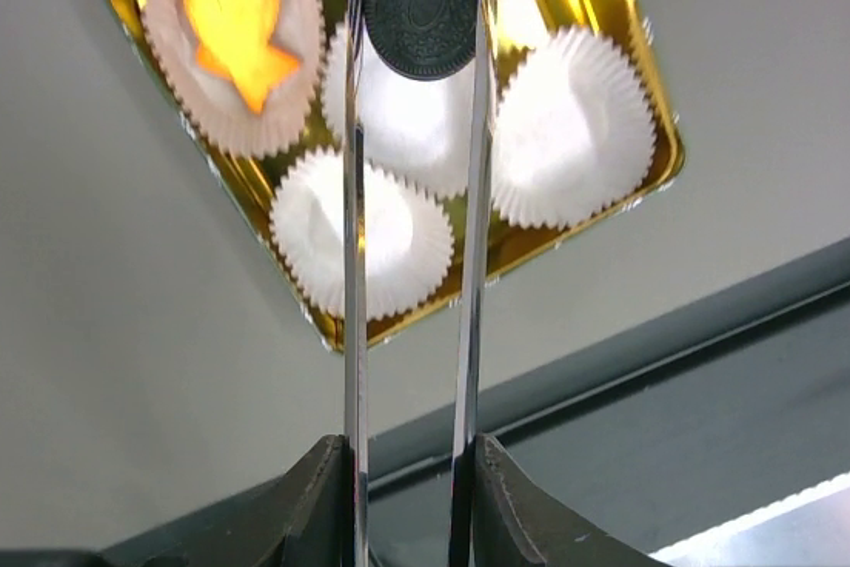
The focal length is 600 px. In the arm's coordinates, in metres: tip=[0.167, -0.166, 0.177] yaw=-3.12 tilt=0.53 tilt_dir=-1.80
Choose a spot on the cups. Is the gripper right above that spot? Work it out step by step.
Cups: pixel (373, 231)
Spot straight below the gripper: (369, 310)
Offset right in the picture: about 0.003 m
Offset up in the picture: about 0.035 m
Picture right, in the arm's axes = (cos(yaw), sin(yaw)) = (cos(-3.12), sin(-3.12)) = (-1.000, -0.022)
Picture up, in the arm's axes = (-sin(yaw), cos(yaw)) = (0.022, -1.000)
Move = offset right * picture right + offset up * picture up = 0.003 * (-1.000, -0.022) + 0.035 * (0.022, -1.000) = (-0.002, -0.035) m
New position = tip + move = (0.167, -0.166) + (-0.002, -0.035) = (0.165, -0.201) m
Distance to move = sqrt((-0.002)^2 + (-0.035)^2) = 0.035 m
Lined up (within 0.02 m)? 0.035 >= 0.02, so no
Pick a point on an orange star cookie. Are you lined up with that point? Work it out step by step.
Orange star cookie: pixel (234, 46)
Spot straight below the gripper: (369, 310)
Offset right in the picture: about -0.050 m
Offset up in the picture: about 0.109 m
Picture right, in the arm's axes = (cos(yaw), sin(yaw)) = (cos(-3.12), sin(-3.12)) = (-1.000, -0.022)
Picture up, in the arm's axes = (-sin(yaw), cos(yaw)) = (0.022, -1.000)
Move = offset right * picture right + offset up * picture up = -0.050 * (-1.000, -0.022) + 0.109 * (0.022, -1.000) = (0.052, -0.108) m
New position = tip + move = (0.167, -0.166) + (0.052, -0.108) = (0.219, -0.274) m
Distance to move = sqrt(0.052^2 + (-0.108)^2) = 0.120 m
Lined up (within 0.02 m)? 0.120 >= 0.02, so no
